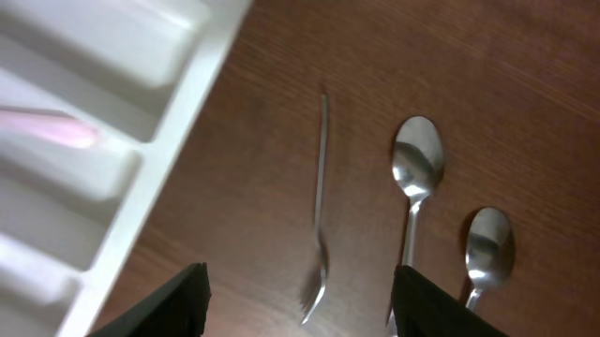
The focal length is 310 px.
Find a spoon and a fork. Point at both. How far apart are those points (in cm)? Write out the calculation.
Spoon: pixel (490, 240), depth ~ 25.9 cm
Fork: pixel (313, 293), depth ~ 26.7 cm
Gap across the image ~ 15.9 cm
Depth gap = 26.7 - 25.9 = 0.8 cm
Total distance = sqrt(gap across the image**2 + depth gap**2) = sqrt(15.9**2 + 0.8**2) = 15.9 cm
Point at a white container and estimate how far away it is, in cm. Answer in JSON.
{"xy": [111, 62], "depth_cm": 24.2}
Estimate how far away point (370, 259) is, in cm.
26.4
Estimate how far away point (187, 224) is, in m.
0.259
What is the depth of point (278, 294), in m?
0.266
